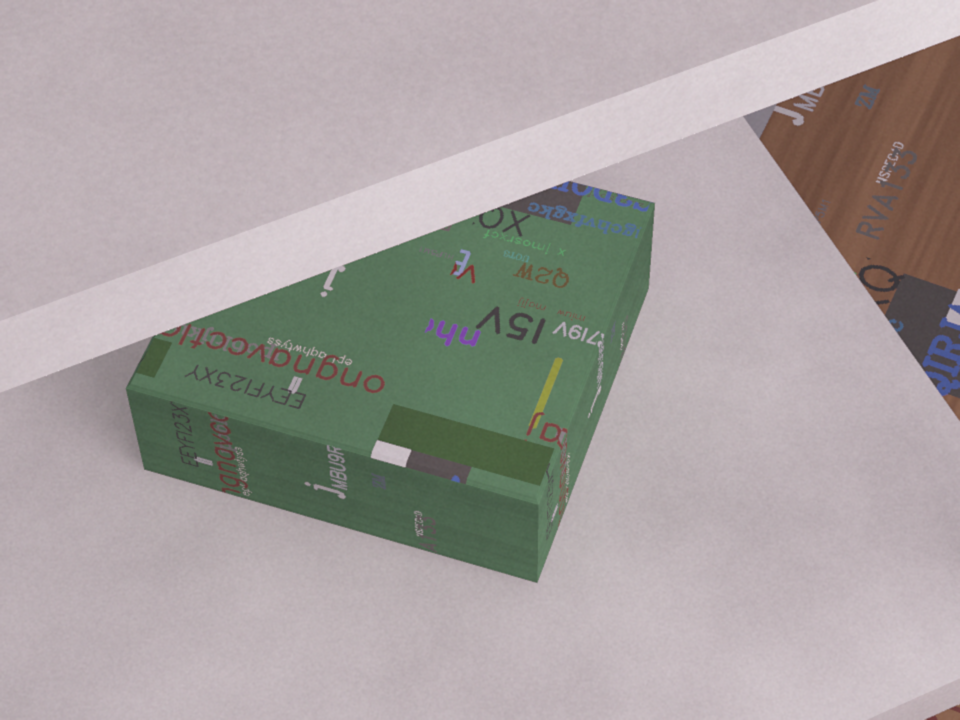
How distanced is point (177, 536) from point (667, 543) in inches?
3.68

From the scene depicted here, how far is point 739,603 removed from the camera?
17.91 inches

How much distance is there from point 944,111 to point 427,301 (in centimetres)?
38.5

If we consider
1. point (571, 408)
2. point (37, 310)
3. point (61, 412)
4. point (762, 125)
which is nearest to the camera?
point (37, 310)

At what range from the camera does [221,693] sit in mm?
445

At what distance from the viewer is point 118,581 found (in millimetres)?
459

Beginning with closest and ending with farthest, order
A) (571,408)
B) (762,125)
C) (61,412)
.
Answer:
(571,408), (61,412), (762,125)

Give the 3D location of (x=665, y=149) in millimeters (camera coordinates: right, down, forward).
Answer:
(40, -45, 520)

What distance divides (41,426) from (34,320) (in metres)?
0.232

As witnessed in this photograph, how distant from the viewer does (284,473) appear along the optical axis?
1.495 ft

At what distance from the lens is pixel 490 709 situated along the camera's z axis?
1.452 feet

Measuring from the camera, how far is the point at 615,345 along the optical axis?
18.63 inches

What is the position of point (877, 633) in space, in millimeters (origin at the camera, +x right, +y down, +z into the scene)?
(74, 51, 451)

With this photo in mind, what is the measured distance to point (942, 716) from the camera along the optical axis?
0.672 metres

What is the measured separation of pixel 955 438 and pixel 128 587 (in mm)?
163

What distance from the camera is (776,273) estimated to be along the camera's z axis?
0.500m

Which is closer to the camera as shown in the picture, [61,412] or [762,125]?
[61,412]

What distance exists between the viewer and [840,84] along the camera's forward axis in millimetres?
809

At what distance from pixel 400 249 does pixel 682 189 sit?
0.075 metres

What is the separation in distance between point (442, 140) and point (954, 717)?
44.8 cm

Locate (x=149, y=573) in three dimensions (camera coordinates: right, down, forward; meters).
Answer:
(-0.063, 0.040, 0.460)

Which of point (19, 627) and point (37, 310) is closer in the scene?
point (37, 310)
